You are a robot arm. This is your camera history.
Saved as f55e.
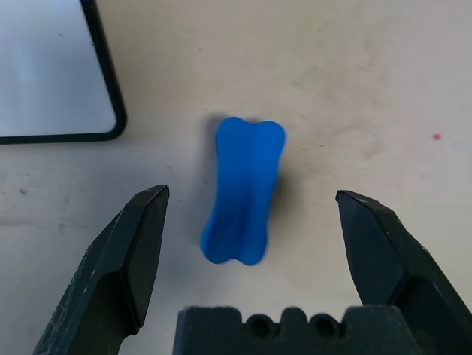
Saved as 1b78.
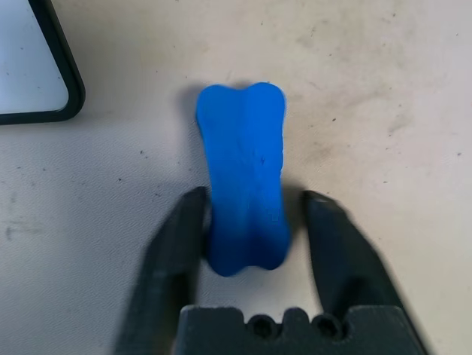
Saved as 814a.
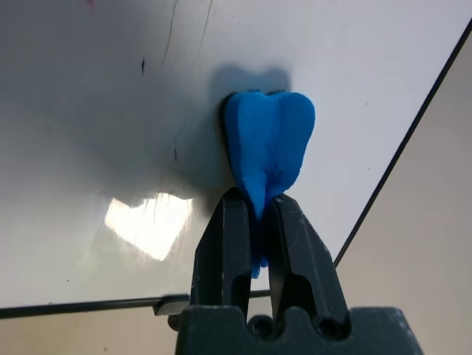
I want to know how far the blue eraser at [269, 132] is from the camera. 111 mm
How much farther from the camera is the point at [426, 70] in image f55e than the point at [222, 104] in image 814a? 40 mm
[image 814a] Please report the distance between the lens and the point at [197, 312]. 62 mm
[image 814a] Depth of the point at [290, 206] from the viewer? 108 mm
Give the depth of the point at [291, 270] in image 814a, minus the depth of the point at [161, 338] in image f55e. -74 mm
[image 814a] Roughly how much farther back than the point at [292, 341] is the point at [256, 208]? 53 mm
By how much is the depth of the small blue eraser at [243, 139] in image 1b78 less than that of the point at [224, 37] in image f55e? 33 mm
